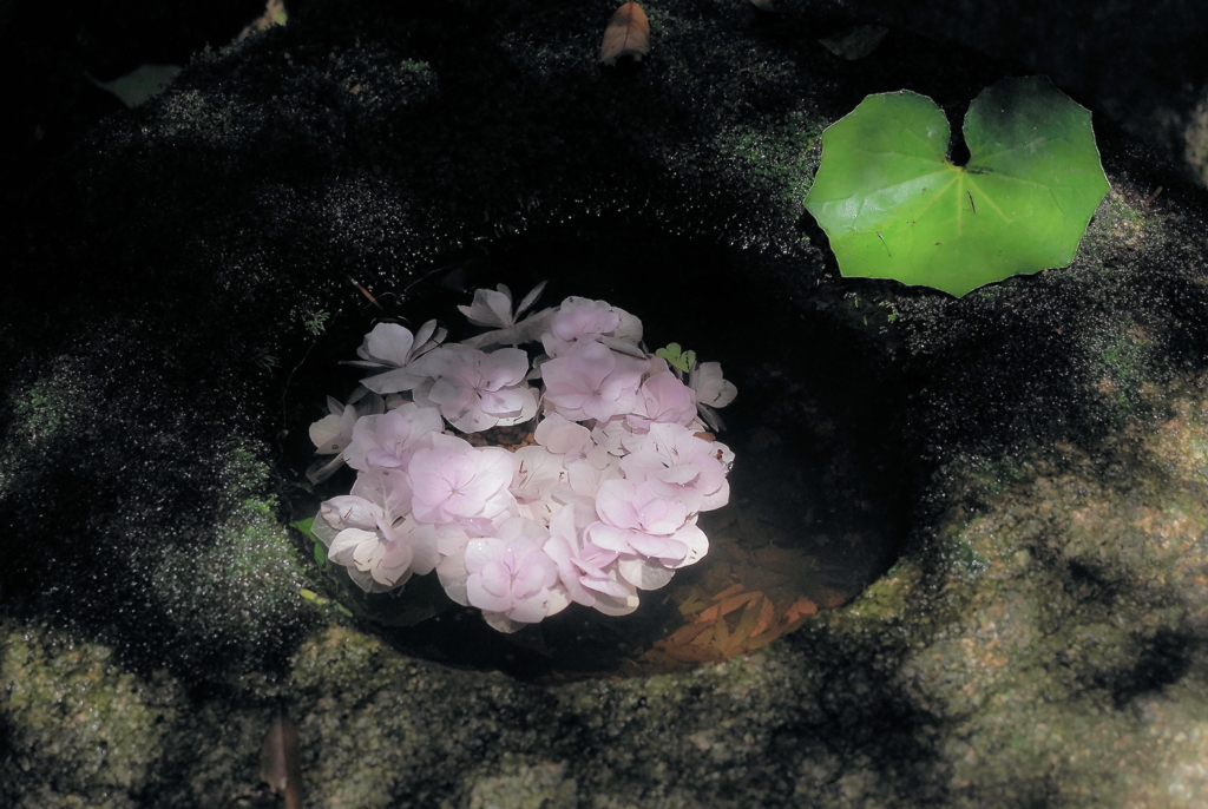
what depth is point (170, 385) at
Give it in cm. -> The depth is 40.5 cm.
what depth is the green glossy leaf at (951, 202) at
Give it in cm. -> The depth is 43.1 cm.
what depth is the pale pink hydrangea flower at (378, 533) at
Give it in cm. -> The depth is 37.4 cm.
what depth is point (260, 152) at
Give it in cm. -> The depth is 46.7 cm.
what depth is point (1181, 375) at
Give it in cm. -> The depth is 39.8 cm.
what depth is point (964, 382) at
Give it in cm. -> The depth is 40.0 cm.
